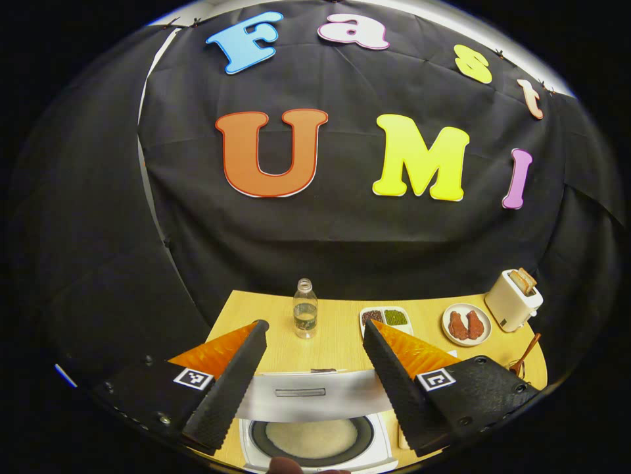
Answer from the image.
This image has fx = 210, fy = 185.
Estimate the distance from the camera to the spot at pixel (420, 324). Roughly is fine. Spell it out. Twenty inches.
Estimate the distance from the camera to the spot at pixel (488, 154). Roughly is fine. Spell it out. Nineteen inches.
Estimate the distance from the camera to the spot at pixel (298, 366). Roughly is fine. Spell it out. Sixteen inches.
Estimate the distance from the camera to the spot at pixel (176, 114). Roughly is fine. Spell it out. Eighteen inches.
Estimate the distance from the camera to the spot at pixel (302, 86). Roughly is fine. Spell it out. Eighteen inches.
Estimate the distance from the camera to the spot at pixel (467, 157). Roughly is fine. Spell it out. Twenty inches.
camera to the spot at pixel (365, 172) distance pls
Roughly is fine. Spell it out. Twenty-two inches.
